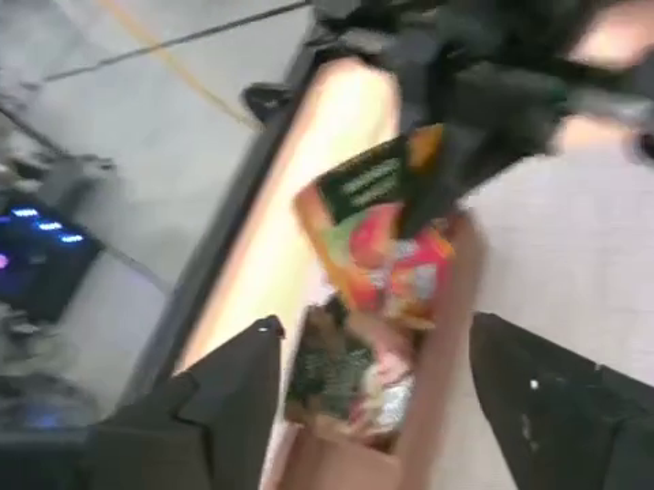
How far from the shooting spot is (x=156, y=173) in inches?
92.91

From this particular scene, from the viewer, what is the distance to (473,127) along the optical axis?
6.93 inches

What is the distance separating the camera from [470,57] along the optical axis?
0.577ft

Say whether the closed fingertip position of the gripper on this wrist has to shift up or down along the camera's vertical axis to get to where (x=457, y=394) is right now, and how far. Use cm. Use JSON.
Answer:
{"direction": "down", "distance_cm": 7.3}

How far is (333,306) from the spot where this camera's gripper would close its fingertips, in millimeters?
135

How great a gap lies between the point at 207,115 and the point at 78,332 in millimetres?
1270

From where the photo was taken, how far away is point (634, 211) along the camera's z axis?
27.8 centimetres

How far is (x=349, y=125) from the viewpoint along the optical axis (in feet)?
1.50

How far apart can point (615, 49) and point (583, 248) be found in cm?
18.3

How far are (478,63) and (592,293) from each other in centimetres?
17.1

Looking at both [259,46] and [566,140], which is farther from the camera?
[259,46]

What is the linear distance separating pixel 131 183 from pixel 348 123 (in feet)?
7.48

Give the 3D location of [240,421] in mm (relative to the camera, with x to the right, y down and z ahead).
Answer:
(-14, 29, 72)

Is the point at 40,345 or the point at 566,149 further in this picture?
the point at 40,345

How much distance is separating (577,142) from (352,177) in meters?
0.23

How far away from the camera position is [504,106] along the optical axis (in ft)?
0.54

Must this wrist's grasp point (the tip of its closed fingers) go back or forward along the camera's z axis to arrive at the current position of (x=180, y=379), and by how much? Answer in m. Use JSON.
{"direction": "back", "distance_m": 0.038}

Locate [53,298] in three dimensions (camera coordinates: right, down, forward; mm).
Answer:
(-1279, 252, 2059)

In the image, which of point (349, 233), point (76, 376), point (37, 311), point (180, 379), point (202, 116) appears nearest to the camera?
point (180, 379)

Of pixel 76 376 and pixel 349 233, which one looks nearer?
pixel 349 233

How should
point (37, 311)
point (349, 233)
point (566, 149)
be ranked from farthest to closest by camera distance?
1. point (37, 311)
2. point (566, 149)
3. point (349, 233)

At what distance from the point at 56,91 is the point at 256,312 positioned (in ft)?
14.94

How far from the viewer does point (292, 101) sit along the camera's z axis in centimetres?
50.6

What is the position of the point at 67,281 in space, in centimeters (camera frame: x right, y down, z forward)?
(-124.1, 17.3, 210.5)

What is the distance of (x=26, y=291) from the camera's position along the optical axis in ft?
6.50

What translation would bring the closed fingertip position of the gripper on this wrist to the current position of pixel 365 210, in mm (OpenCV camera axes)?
(5, -35, 74)

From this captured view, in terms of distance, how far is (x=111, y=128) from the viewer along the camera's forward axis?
2964mm
